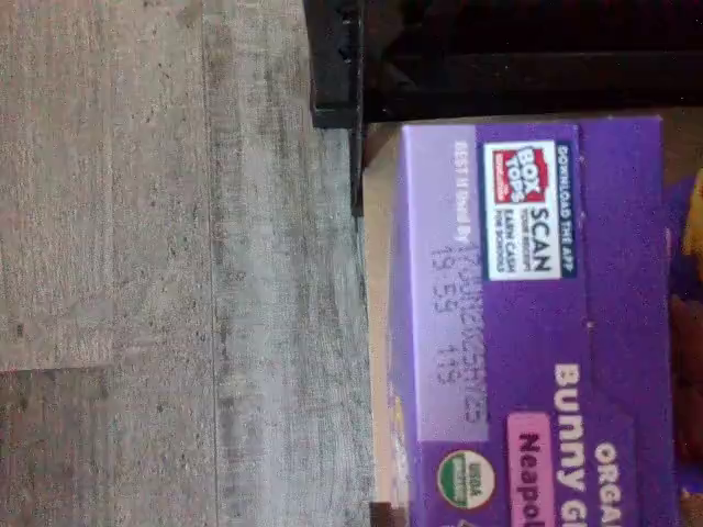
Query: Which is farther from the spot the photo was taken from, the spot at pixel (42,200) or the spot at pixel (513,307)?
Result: spot at pixel (42,200)
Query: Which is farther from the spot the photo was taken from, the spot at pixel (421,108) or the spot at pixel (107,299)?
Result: spot at pixel (107,299)
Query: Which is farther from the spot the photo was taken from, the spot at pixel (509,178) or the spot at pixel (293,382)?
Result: spot at pixel (293,382)
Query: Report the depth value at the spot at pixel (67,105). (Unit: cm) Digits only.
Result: 39.9
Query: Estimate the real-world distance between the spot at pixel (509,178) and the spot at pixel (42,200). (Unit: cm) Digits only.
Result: 34.8
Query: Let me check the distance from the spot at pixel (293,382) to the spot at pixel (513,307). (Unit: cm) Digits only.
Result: 28.2
